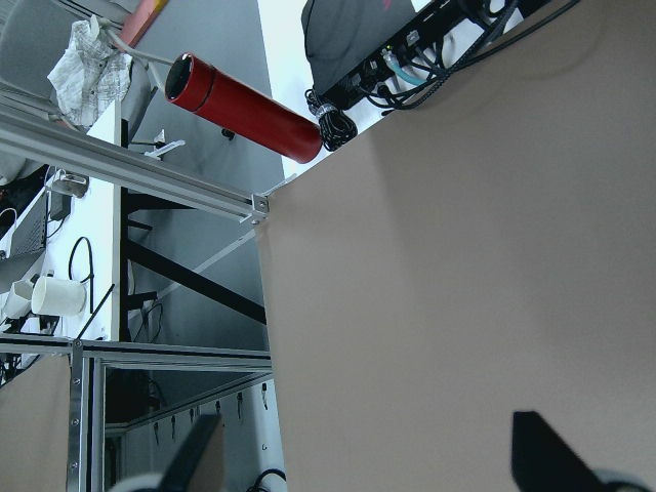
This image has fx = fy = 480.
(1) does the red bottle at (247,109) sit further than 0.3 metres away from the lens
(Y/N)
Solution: Y
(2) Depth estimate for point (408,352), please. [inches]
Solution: 19.0 inches
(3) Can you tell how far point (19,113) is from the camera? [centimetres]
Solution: 48.8 centimetres
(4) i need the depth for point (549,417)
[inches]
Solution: 14.4 inches
